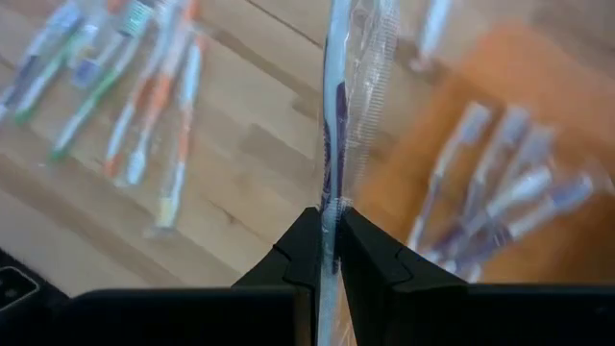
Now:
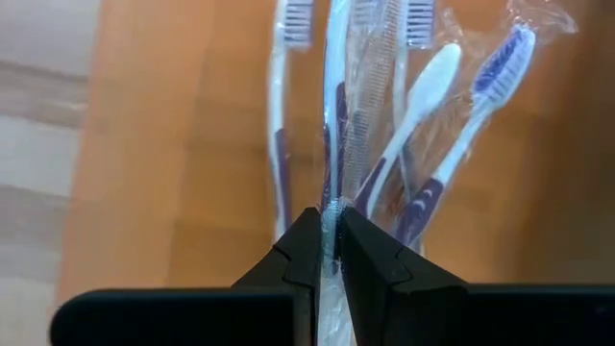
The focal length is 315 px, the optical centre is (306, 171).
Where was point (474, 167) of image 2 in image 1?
[531, 234]
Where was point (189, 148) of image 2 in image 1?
[385, 165]
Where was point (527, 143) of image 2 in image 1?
[569, 234]
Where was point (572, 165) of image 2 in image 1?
[592, 258]
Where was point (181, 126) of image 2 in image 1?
[386, 152]
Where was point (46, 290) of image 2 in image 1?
[285, 203]
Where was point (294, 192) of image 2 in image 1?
[427, 207]
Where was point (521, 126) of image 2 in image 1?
[569, 224]
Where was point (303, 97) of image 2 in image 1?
[453, 162]
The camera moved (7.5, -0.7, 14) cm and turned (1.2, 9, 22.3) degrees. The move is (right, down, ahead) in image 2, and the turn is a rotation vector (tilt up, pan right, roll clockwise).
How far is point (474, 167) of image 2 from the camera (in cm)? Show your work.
In image 1: (531, 234)
Lens distortion: small
Without the rotation = (531, 234) rotated by (-1.2, -9, -22.3) degrees = (472, 161)
Disparity in y = 161 − 167 = -6 px, too small to triangulate
Estimated depth ≈ 15.7 cm
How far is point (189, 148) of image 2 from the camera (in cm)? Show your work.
In image 1: (385, 165)
Lens distortion: small
Without the rotation = (385, 165) rotated by (-1.2, -9, -22.3) degrees = (328, 152)
Disparity in x = 328 − 189 = 139 px
Pixels from centre = 328 − 306 = 22 px
Depth = (focal length × move right − pixels from centre × move ahead) ÷ disparity = (315 × 7.5 − 22 × 14) ÷ 139 = (2362.5 − 308) ÷ 139 = 2054.5 ÷ 139 = 14.8 cm
